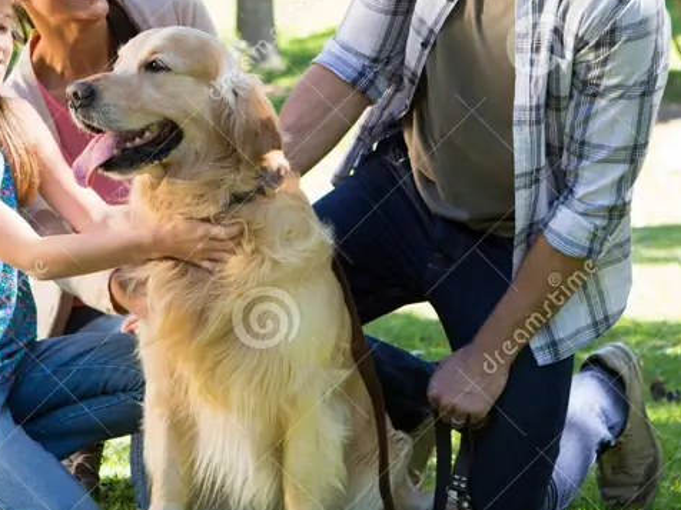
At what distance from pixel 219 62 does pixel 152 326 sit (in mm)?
771

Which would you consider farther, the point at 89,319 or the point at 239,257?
the point at 89,319

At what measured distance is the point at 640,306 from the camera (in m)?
10.6

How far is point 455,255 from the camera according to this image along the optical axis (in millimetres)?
4793

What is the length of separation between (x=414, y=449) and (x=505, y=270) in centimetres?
64

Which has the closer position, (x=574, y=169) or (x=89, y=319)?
(x=574, y=169)

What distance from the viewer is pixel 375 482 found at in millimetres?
4521

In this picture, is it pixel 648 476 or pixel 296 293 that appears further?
pixel 648 476

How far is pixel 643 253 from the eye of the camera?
13.9 metres

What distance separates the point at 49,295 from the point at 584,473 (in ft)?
6.06

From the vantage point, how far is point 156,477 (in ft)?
14.6

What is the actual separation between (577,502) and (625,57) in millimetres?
1649

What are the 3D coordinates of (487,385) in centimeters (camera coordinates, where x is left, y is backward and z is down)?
(-42, -446, 38)

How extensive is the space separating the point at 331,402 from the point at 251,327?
34 centimetres

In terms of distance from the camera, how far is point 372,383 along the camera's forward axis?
4456mm

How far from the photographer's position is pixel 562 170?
4503 millimetres

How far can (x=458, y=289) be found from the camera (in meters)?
4.74

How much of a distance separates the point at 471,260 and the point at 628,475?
3.02ft

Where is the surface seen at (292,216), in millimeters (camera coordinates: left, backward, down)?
(130, -4203, -105)

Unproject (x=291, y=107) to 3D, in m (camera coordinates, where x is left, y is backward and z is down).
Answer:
(0.15, -4.73, -0.45)

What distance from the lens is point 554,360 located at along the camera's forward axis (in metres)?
4.52
